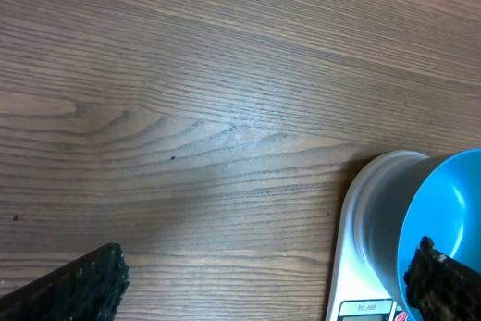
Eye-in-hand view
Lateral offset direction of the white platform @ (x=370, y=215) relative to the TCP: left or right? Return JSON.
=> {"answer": "right"}
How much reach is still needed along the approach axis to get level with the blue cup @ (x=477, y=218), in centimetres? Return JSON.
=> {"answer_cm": 18.4}
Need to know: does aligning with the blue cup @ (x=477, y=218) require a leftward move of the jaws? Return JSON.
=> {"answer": false}
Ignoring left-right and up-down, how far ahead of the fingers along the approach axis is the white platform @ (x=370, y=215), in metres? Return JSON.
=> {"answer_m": 0.153}
